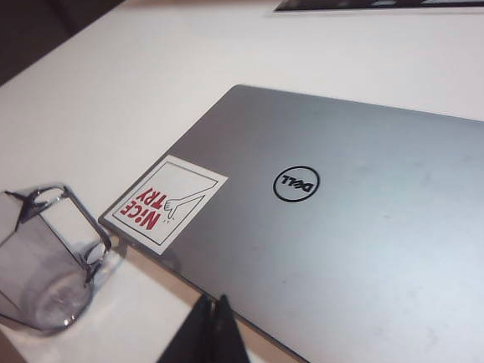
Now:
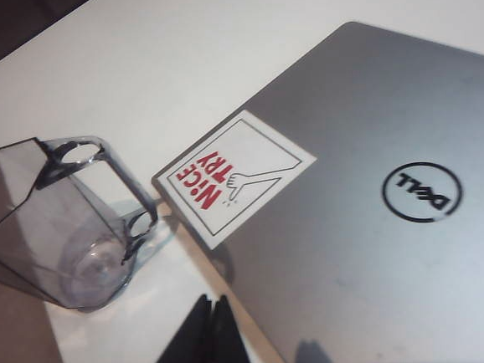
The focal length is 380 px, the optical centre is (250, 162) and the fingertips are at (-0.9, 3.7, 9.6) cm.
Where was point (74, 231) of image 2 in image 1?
[41, 265]
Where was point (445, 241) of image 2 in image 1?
[313, 209]
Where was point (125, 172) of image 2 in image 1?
[84, 207]
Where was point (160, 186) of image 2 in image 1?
[107, 223]
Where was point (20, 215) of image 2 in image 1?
[9, 245]
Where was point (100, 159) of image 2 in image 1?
[66, 196]
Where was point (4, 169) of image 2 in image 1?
out of view
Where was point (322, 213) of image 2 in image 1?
[237, 211]
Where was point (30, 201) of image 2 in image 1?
[17, 232]
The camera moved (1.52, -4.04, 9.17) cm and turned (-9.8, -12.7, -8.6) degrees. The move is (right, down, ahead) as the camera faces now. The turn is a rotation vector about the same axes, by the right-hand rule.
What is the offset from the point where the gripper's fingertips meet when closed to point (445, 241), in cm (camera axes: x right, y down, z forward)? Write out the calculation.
Match in image 1: (313, 209)
Lens distortion: small
Without the rotation = (313, 209) rotated by (9.8, 12.7, 8.6) degrees = (400, 161)
Shift in y = 161 - 241 = -80 px
Pixels from centre = 161 - 162 = -1 px
Depth = (focal length * move down - pixels from centre * move ahead) / shift = (380 * (-4.04) - (-1) * 9.17) / (-80) = (-1535.2 - (-9.17)) / (-80) = -1526.03 / (-80) = 19.1 cm
Right of the camera = (x - centre x) * depth / focal length = (445 - 250) * 19.1 / 380 = 9.8 cm
Down from the camera = (y - centre y) * depth / focal length = (241 - 162) * 19.1 / 380 = 4.0 cm
Offset = (right, down, depth) - fingertips = (9.8, 4.0, 19.1) - (-0.9, 3.7, 9.6) = (10.7, 0.3, 9.5) cm
Between the fingers? no
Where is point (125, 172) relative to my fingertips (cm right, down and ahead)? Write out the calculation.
Match in image 1: (84, 207)
Lens distortion: small
Without the rotation = (84, 207) rotated by (9.8, 12.7, 8.6) degrees = (177, 123)
Shift in x = 177 - 125 = 52 px
Pixels from centre = 177 - 250 = -73 px
Depth = (focal length * move right - pixels from centre * move ahead) / shift = (380 * 1.52 - (-73) * 9.17) / 52 = (577.6 - (-669.41)) / 52 = 1247.01 / 52 = 24.0 cm
Right of the camera = (x - centre x) * depth / focal length = (125 - 250) * 24.0 / 380 = -7.9 cm
Down from the camera = (y - centre y) * depth / focal length = (172 - 162) * 24.0 / 380 = 0.6 cm
Offset = (right, down, depth) - fingertips = (-7.9, 0.6, 24.0) - (-0.9, 3.7, 9.6) = (-7.0, -3.1, 14.4) cm
Between the fingers? no
